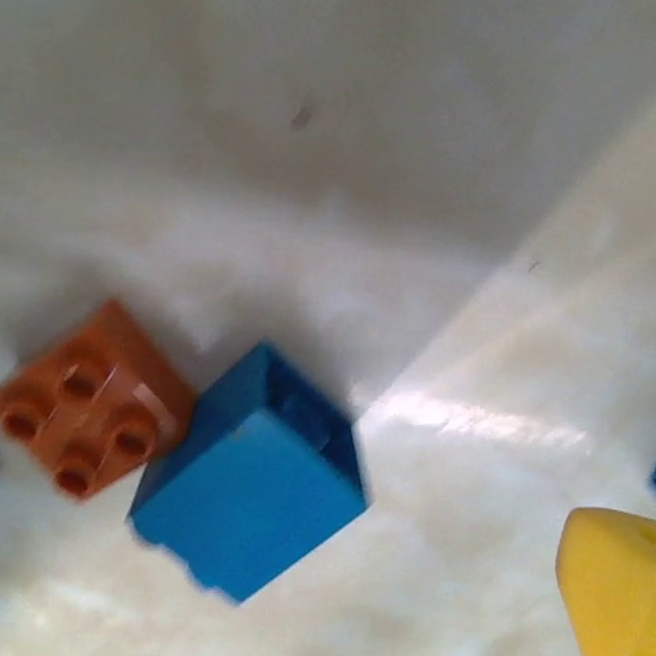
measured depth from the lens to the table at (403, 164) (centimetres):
12.9
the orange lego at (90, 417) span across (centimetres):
3.5
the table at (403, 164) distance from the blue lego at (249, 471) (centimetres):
7.0
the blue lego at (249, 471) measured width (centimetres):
4.7
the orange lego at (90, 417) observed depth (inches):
5.1
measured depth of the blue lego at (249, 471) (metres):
0.120
